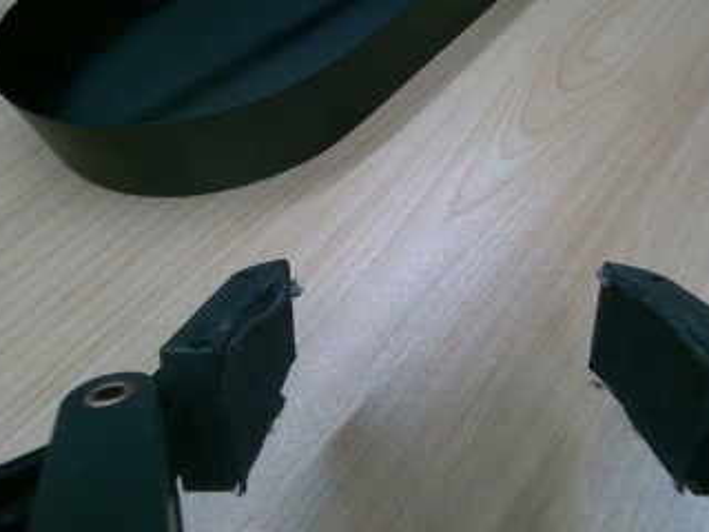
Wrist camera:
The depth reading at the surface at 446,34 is 202 mm.
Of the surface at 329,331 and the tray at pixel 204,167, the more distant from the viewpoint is the tray at pixel 204,167.
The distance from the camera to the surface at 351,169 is 173 mm.
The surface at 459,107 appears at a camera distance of 184 mm.
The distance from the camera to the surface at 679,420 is 69 mm.
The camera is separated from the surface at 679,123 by 162 mm.
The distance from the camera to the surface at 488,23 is 211 mm.
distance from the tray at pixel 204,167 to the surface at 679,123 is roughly 168 mm
